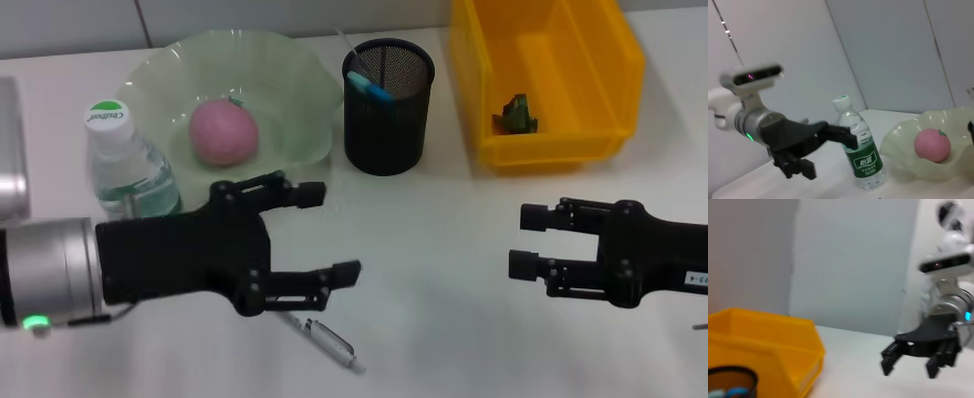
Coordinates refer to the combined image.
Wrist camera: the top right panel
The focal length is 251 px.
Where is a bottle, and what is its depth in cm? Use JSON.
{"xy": [860, 151], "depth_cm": 44.1}
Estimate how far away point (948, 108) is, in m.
0.63
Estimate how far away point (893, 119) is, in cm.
76.8
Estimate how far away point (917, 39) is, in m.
0.63
